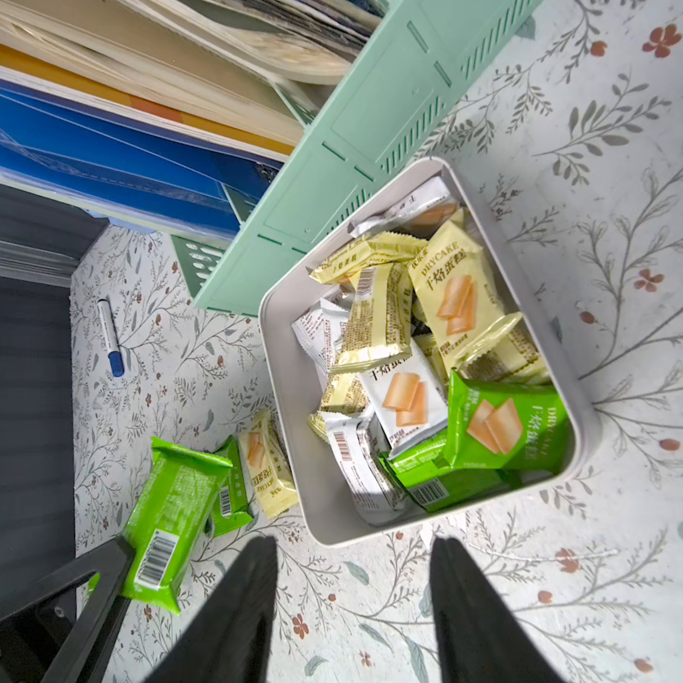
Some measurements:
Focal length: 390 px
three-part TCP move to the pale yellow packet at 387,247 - right by 17 mm, then up by 25 mm, then forward by 185 mm
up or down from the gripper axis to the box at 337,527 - down
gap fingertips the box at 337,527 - 191 mm
